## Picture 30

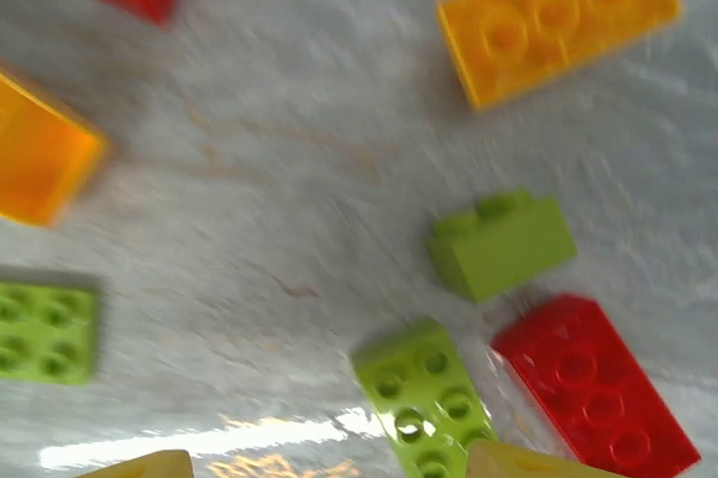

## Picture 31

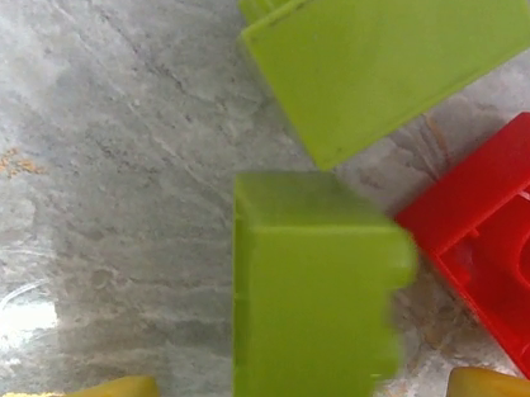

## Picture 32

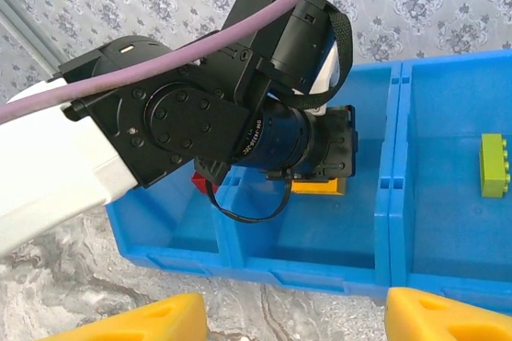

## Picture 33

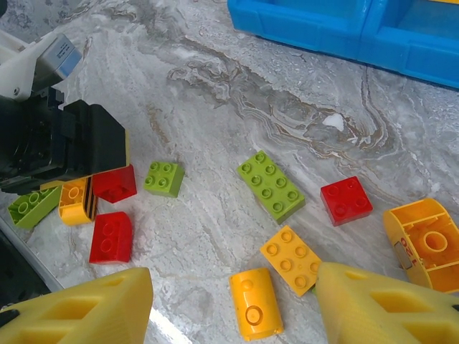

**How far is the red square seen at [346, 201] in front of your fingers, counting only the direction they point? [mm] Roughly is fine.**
around 127 millimeters

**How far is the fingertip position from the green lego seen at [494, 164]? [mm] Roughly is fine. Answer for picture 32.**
around 346 millimeters

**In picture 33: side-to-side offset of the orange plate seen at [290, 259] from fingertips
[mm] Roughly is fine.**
right: 47 millimeters

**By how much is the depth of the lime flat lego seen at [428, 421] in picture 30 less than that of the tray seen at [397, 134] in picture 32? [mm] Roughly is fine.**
177 millimeters

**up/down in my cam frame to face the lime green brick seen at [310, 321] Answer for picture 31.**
up

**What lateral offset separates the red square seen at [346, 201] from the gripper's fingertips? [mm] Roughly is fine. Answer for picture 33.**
right: 95 millimeters

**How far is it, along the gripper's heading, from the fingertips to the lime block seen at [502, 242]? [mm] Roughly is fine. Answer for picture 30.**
around 55 millimeters

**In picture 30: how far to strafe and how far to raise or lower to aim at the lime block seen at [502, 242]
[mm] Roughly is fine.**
right: 48 millimeters / up: 26 millimeters

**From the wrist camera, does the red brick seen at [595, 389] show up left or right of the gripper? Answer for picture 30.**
right

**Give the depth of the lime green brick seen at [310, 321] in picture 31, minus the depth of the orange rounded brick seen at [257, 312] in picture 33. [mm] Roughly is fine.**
-138 millimeters

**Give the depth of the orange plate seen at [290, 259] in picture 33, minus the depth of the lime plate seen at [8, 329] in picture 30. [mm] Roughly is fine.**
70 millimeters

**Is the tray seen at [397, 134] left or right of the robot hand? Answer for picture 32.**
right

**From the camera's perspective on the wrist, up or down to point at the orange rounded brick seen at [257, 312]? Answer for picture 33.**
down

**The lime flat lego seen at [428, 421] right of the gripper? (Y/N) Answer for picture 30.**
Y

